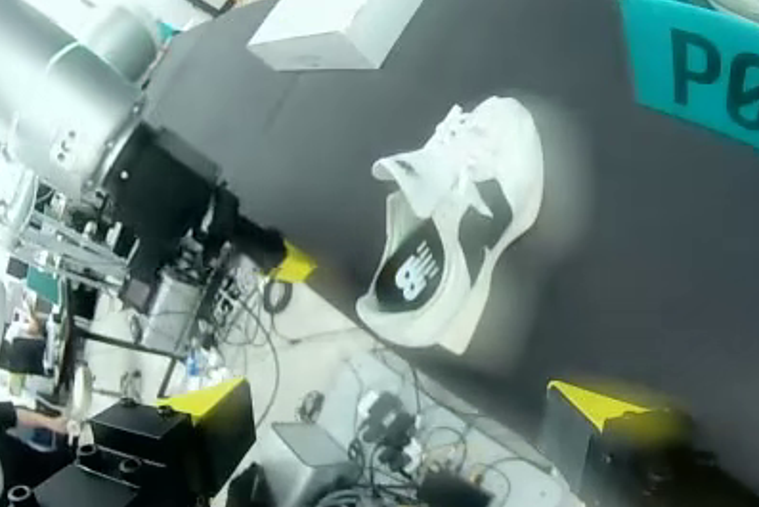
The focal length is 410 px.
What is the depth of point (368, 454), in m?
1.106
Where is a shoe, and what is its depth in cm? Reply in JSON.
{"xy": [469, 194], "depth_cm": 37.1}
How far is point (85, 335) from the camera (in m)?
1.599
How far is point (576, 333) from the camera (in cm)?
34.7
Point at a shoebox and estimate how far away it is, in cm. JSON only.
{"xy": [681, 46], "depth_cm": 25.9}
